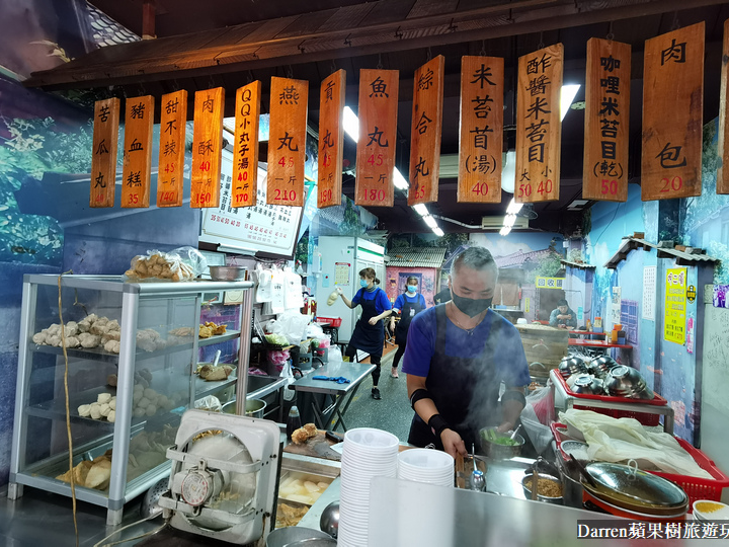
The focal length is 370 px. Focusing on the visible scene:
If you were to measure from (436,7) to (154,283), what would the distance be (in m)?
2.29

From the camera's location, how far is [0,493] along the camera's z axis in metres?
2.41

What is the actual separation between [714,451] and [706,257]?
199cm

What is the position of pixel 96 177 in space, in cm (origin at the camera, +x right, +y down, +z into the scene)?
(-191, -68, 270)

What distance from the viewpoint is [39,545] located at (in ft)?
6.48

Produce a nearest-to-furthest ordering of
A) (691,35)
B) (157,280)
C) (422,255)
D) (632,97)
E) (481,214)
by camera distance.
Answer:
(691,35), (157,280), (632,97), (481,214), (422,255)

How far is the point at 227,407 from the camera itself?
142 inches

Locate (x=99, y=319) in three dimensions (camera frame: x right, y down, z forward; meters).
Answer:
(-1.84, 0.32, 2.63)

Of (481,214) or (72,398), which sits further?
(481,214)

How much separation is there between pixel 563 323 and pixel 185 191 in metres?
8.96

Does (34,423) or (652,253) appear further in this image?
(652,253)

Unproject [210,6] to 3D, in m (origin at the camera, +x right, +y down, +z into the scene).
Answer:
(-1.28, -2.22, 3.13)

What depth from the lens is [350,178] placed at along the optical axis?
8.09 m

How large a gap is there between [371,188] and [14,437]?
8.92 feet

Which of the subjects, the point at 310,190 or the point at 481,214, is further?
the point at 481,214

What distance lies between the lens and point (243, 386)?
11.0 feet

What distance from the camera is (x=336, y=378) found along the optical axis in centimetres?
447

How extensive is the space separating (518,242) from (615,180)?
13414 mm

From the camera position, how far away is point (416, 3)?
214cm

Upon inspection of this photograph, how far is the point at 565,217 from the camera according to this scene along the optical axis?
11.1 m

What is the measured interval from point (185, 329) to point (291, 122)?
1754 mm

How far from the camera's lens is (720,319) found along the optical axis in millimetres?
3710

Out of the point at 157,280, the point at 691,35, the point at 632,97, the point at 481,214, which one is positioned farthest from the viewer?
the point at 481,214
